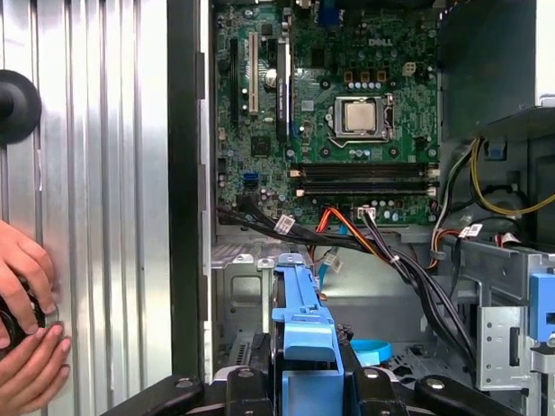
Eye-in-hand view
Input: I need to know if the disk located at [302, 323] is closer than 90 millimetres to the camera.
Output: No.
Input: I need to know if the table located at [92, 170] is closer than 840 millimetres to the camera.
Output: Yes.
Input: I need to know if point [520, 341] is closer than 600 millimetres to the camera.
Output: Yes.
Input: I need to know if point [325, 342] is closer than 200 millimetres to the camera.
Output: Yes.
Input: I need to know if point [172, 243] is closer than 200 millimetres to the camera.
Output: No.
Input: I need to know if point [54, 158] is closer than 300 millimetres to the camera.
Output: No.
